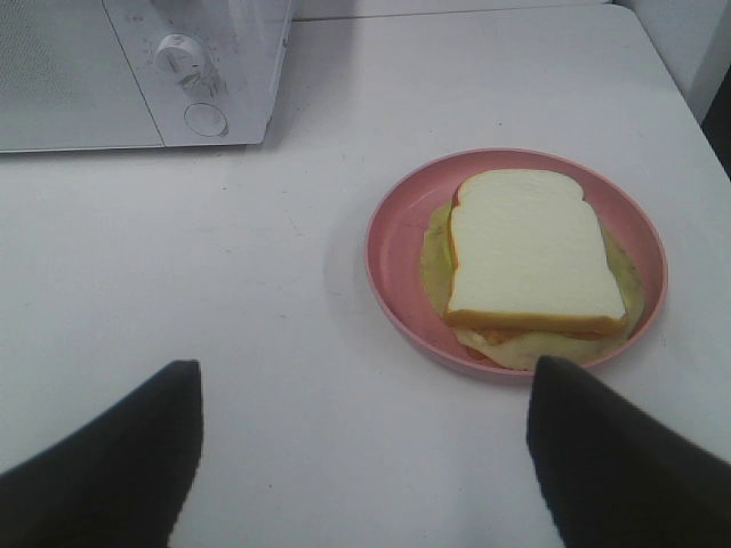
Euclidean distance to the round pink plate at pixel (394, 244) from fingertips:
33.3 centimetres
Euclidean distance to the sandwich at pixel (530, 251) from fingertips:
28.5 centimetres
